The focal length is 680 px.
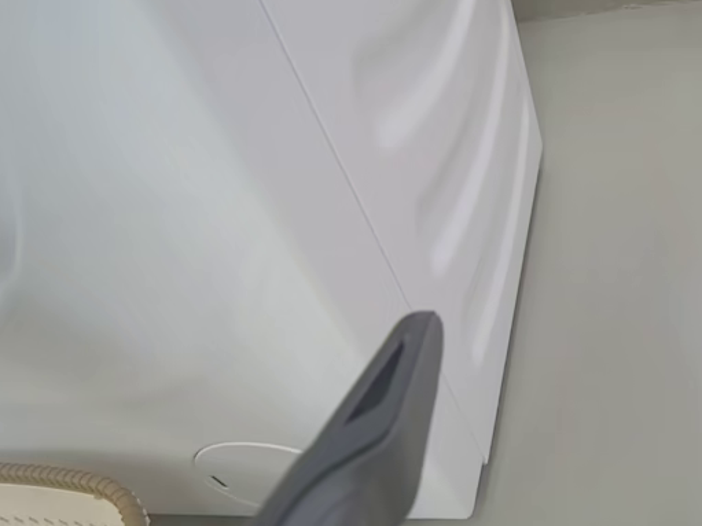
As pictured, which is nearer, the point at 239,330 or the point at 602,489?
the point at 239,330

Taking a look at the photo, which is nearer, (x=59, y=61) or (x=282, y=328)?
(x=59, y=61)

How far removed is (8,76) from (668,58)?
2.341 feet

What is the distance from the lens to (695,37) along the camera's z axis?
762mm

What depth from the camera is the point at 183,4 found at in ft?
0.73

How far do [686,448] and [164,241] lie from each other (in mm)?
343

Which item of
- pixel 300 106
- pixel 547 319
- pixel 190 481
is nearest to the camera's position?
pixel 300 106

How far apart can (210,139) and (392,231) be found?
0.411ft

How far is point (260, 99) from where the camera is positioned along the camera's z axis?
0.26 meters

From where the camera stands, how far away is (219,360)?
1.147ft

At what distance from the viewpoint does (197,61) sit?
0.754ft

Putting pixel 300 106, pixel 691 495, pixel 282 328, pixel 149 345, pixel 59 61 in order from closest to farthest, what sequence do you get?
1. pixel 59 61
2. pixel 300 106
3. pixel 282 328
4. pixel 149 345
5. pixel 691 495

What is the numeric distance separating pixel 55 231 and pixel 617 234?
44.4 centimetres

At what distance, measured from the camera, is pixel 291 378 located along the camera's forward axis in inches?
13.60

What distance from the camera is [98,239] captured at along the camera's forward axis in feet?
0.99

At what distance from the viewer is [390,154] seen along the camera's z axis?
0.35m

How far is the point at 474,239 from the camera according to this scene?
46.7cm

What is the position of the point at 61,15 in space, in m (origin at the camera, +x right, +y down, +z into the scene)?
(-0.083, -0.073, 0.226)

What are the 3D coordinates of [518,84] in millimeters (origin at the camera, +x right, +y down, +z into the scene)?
(148, -164, 605)

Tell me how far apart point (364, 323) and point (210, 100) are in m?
0.12

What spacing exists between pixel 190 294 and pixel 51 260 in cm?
5.8

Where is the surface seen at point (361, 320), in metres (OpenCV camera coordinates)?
(0.005, 0.026, 0.316)

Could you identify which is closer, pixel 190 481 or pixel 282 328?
pixel 282 328
